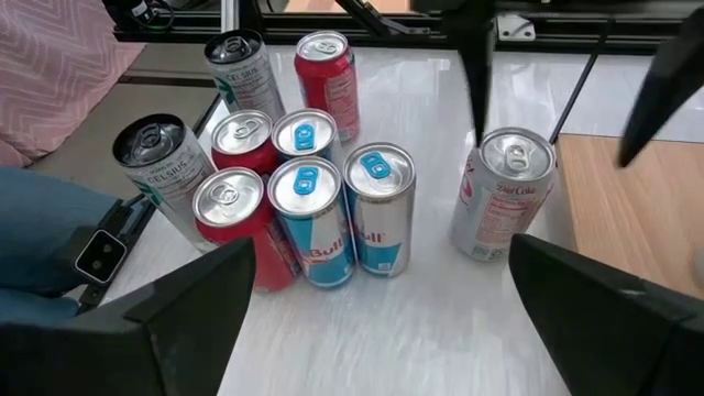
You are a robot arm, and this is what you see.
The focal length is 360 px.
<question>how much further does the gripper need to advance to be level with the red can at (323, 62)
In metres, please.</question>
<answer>Looks like 0.283 meters.</answer>
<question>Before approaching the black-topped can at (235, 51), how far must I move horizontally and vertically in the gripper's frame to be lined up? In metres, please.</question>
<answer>You'd move 0.112 meters to the left and 0.067 meters up.</answer>
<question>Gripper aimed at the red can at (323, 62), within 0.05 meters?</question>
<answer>No.</answer>
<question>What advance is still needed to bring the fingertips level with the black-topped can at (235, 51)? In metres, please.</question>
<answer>About 0.249 meters along the axis.</answer>
